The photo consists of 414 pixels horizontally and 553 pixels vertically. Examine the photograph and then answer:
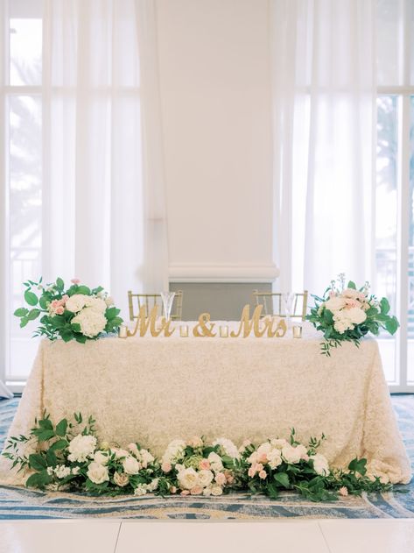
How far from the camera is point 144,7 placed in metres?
4.86

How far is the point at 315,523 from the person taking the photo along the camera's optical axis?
2.09 meters

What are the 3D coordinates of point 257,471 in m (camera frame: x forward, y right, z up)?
(2.78, 0.22, -0.85)

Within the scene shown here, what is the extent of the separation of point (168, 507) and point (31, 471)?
0.71 meters

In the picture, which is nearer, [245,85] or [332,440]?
[332,440]

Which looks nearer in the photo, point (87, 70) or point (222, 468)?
point (222, 468)

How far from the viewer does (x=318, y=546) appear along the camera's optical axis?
1.93m

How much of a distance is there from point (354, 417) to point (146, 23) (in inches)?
135

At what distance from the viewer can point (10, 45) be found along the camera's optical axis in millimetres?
5203

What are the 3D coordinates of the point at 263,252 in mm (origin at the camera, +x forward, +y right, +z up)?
(4930, 439, 182)

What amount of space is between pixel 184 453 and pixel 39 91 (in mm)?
3518

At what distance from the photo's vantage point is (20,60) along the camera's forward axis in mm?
5215

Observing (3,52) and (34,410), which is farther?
(3,52)

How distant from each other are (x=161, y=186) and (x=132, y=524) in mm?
3214

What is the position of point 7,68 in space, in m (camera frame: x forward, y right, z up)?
(5.19, -1.62, 1.68)

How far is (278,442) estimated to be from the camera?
2.82m

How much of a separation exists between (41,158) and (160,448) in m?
3.09

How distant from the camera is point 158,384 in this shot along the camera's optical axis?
9.53 ft

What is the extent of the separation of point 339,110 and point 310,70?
412 millimetres

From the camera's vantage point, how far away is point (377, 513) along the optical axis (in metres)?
2.56

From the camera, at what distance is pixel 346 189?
4.96 m
